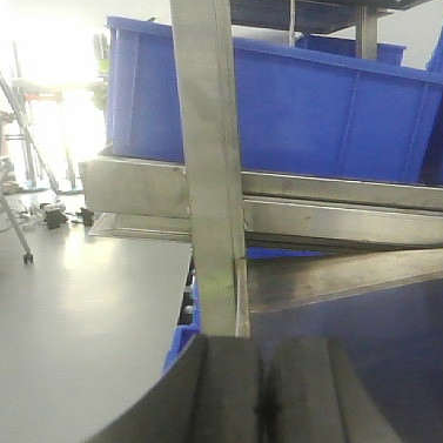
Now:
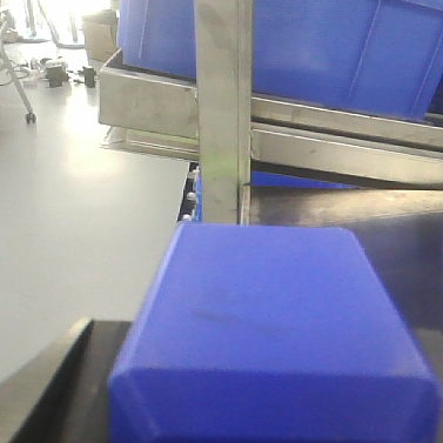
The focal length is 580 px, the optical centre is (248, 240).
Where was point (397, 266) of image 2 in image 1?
[412, 313]
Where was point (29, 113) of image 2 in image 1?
[27, 253]
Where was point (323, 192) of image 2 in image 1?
[322, 258]
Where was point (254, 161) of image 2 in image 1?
[248, 232]
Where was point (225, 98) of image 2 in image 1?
[213, 168]
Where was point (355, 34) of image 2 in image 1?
[337, 111]
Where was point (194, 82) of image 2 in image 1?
[182, 161]
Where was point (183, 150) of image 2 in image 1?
[176, 234]
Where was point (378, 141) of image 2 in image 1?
[374, 207]
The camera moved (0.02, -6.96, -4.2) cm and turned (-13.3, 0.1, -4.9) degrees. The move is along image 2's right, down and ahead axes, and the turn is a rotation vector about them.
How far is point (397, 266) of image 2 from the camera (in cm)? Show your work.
Same point in image 1: (412, 313)
Lens distortion: small
With the camera's turn undone = (412, 313) rotated by (13.3, -0.1, 4.9) degrees = (409, 192)
Parallax in y = 192 - 266 = -74 px
Pixels from centre = 192 - 240 = -48 px
Depth = (focal length * move down - pixels from centre * move ahead) / parallax = (580 * (-6.96) - (-48) * (-4.2)) / (-74) = (-4036.8 - 201.6) / (-74) = -4238.4 / (-74) = 57.3 cm
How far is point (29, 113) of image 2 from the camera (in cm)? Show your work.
Same point in image 1: (27, 253)
Lens distortion: small
With the camera's turn undone = (27, 253) rotated by (13.3, -0.1, 4.9) degrees = (26, 97)
Parallax in y = 97 - 113 = -16 px
Pixels from centre = 97 - 240 = -143 px
Depth = (focal length * move down - pixels from centre * move ahead) / parallax = (580 * (-6.96) - (-143) * (-4.2)) / (-16) = (-4036.8 - 600.6) / (-16) = -4637.4 / (-16) = 289.8 cm
